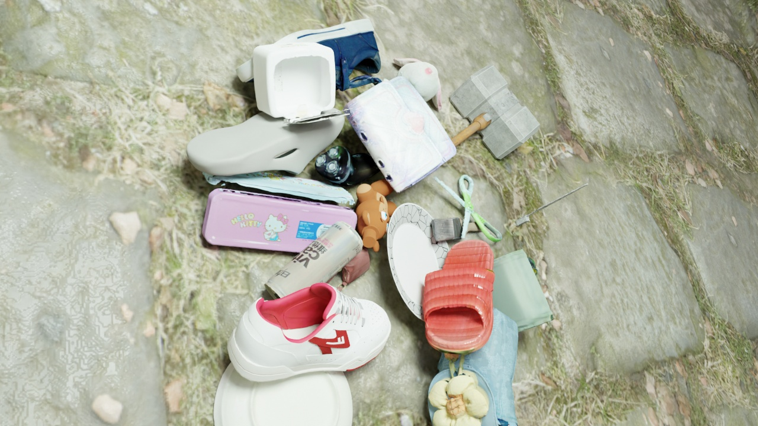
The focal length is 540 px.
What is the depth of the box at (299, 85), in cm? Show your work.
Opposite edges: (253, 80), (336, 80)
Real span parallel to the image plane ≈ 11.3 cm
Span in pixels = 336 - 253 = 83 px
Depth = focal length · real span / span in pixels = 540 · 11.3 / 83 = 73.5 cm
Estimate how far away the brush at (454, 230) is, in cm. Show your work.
Opposite edges: (431, 237), (480, 230)
Real span parallel to the image plane ≈ 8.4 cm
Span in pixels = √((480 - 431)² + (237 - 230)²) = 49 px
Depth = focal length · real span / span in pixels = 540 · 8.4 / 49 = 92.6 cm
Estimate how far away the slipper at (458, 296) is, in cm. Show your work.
Opposite edges: (462, 240), (458, 354)
Real span parallel to the image plane ≈ 16.7 cm
Span in pixels = √((462 - 458)² + (354 - 240)²) = 114 px
Depth = focal length · real span / span in pixels = 540 · 16.7 / 114 = 79.1 cm
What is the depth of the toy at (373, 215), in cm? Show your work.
Opposite edges: (375, 181), (375, 251)
Real span parallel to the image plane ≈ 10.6 cm
Span in pixels = 251 - 181 = 70 px
Depth = focal length · real span / span in pixels = 540 · 10.6 / 70 = 81.8 cm
